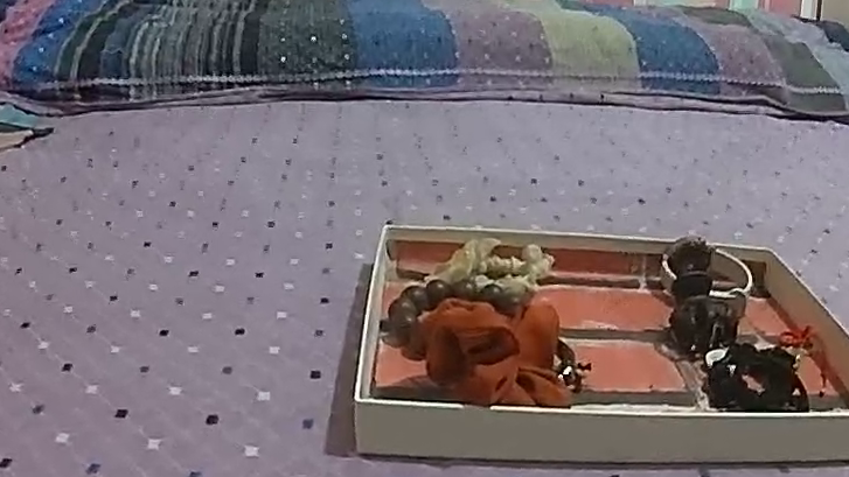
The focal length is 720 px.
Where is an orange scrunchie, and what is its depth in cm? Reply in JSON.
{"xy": [485, 355], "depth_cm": 35.3}
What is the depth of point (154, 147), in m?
0.89
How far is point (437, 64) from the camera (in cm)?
112.4
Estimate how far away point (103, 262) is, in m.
0.59
